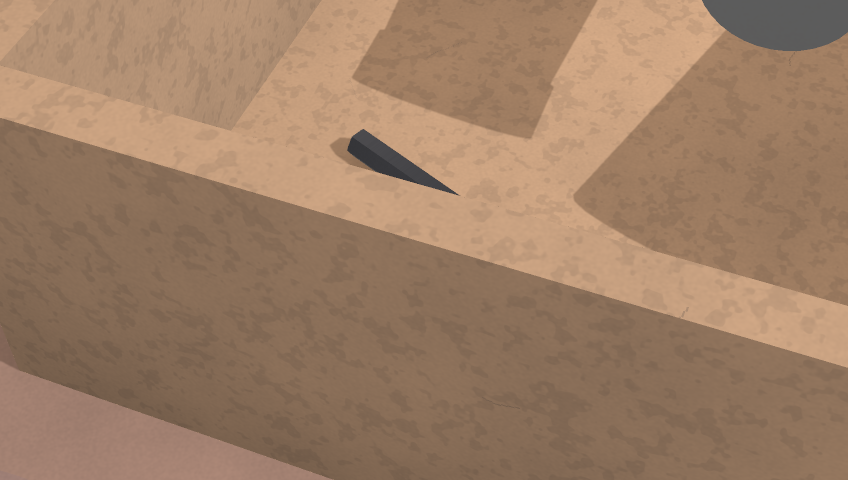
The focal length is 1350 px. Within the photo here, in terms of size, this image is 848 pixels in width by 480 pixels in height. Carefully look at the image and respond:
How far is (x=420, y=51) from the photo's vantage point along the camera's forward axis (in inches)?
12.68

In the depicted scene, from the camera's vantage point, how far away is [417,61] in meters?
0.320

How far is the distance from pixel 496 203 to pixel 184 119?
0.101 m

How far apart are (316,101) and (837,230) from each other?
119mm

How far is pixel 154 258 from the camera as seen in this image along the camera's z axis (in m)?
0.217

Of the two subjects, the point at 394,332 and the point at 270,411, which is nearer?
the point at 394,332

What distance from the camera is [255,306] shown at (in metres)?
0.216

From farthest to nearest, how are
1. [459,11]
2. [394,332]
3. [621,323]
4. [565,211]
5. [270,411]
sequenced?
1. [459,11]
2. [565,211]
3. [270,411]
4. [394,332]
5. [621,323]

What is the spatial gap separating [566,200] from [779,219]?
0.045 metres

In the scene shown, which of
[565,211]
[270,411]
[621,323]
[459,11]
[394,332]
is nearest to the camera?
[621,323]

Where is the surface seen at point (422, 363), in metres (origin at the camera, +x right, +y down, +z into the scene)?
(0.000, 0.019, 0.210)

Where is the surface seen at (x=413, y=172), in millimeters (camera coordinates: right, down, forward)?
(-2, -14, 288)

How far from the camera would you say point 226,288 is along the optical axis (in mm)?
216

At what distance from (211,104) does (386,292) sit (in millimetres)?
107

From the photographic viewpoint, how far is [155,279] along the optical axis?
222 mm

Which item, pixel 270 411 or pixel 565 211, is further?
pixel 565 211

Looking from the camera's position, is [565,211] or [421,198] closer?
[421,198]

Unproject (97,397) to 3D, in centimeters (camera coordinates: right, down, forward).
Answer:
(-6.3, 3.1, 26.1)

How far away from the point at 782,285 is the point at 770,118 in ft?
0.161

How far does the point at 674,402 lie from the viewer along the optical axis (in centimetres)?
19.3

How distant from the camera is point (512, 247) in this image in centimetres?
18.7

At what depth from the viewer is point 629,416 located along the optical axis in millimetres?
199

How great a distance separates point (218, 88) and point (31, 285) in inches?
2.83
